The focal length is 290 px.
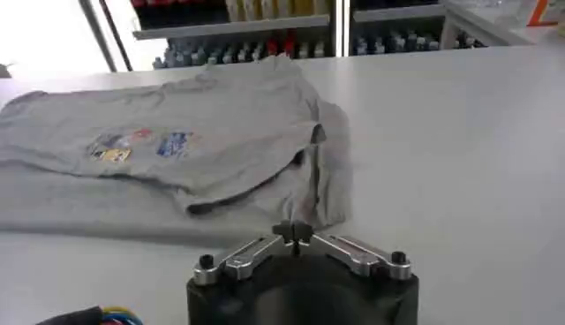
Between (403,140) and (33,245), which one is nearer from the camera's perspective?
(33,245)

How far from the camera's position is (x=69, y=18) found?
6.469 ft

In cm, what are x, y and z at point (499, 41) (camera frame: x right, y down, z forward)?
(49.5, -29.4, 67.1)

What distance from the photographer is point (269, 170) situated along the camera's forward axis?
0.311 m

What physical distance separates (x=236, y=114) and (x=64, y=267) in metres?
0.273

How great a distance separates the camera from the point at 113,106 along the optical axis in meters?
0.503

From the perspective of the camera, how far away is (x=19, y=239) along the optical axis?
279 millimetres

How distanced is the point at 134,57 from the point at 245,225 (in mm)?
2238

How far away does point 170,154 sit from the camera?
35.8cm

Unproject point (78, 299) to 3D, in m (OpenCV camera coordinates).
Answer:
(-0.160, 0.101, 0.222)

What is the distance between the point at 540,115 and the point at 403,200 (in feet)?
0.799

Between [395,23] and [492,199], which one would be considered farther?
[395,23]

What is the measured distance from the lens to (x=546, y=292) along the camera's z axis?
0.191 meters

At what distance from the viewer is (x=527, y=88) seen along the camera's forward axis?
1.350 feet

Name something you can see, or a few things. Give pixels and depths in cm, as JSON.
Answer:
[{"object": "shirt", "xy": [177, 132], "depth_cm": 40.3}]

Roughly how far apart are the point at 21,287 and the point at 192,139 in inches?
8.63

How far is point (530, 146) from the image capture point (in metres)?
0.311

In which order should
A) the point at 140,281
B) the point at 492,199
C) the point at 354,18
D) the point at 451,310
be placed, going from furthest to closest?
the point at 354,18
the point at 492,199
the point at 140,281
the point at 451,310
